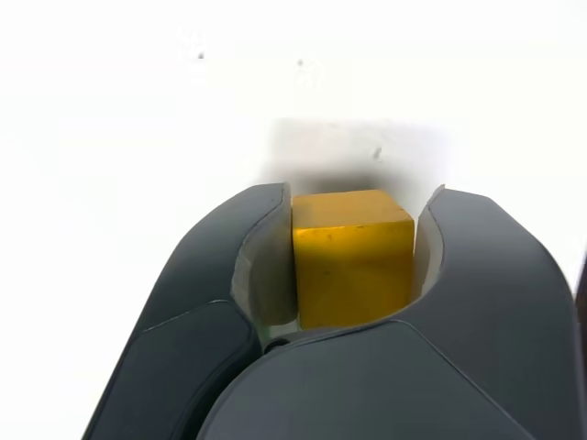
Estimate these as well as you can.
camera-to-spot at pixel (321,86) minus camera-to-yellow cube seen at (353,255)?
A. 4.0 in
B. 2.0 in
A
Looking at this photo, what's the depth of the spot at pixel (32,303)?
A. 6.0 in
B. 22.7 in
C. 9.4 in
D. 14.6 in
C
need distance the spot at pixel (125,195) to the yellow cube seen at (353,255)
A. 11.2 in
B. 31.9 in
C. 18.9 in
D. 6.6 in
D
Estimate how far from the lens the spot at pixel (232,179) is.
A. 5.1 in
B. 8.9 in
B
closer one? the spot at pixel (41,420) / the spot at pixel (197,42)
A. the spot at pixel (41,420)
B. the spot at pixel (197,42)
B
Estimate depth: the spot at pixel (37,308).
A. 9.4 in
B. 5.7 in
A
